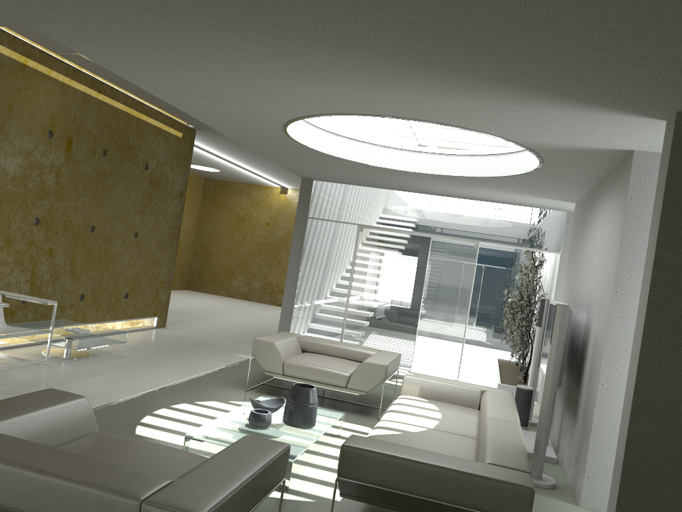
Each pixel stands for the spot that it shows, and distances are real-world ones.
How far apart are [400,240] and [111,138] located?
4202 mm

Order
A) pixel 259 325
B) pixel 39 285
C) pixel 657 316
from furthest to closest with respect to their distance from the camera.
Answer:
1. pixel 259 325
2. pixel 39 285
3. pixel 657 316

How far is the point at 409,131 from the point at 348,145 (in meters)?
0.88

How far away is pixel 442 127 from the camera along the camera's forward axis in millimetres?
5914

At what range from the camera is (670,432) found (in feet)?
11.4

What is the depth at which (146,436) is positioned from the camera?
15.1ft

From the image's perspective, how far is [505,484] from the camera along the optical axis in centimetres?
305

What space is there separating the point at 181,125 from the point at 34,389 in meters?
5.34

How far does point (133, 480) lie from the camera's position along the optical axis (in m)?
2.35

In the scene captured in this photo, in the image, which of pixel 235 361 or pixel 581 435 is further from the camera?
pixel 235 361

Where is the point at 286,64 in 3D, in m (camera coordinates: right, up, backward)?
(-0.34, 1.19, -3.77)

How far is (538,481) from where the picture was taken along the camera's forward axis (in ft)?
16.0

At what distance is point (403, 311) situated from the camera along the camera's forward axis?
885 centimetres

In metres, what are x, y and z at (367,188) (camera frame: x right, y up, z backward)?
(0.40, 1.01, -9.09)

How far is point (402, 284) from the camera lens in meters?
8.87

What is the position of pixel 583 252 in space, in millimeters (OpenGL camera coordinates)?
(2529, 40, -6334)

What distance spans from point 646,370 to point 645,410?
228 millimetres

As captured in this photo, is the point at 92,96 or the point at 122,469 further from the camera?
the point at 92,96

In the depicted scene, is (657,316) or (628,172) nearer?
(657,316)

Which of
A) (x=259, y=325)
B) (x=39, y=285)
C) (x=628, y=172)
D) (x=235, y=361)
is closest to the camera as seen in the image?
(x=628, y=172)

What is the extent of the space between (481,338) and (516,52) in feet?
40.0

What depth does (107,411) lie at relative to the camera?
5.06m

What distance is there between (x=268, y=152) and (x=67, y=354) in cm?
329
